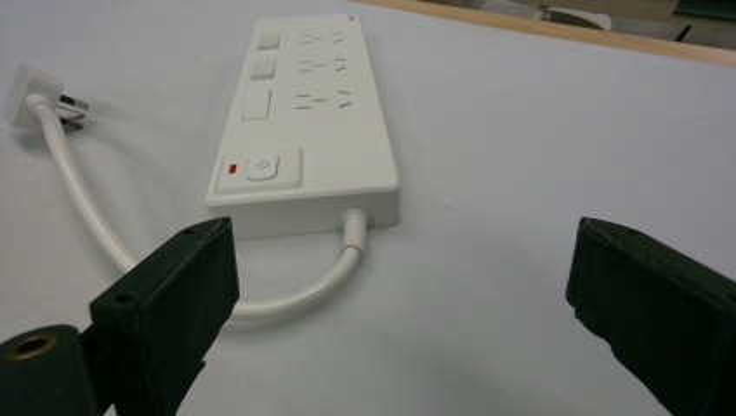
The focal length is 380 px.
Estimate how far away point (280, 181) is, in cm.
16.6
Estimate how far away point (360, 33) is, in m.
0.280
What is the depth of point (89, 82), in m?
0.291
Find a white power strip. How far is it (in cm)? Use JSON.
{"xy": [304, 165], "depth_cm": 17.6}
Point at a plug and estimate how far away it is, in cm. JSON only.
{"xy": [33, 82], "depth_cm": 21.5}
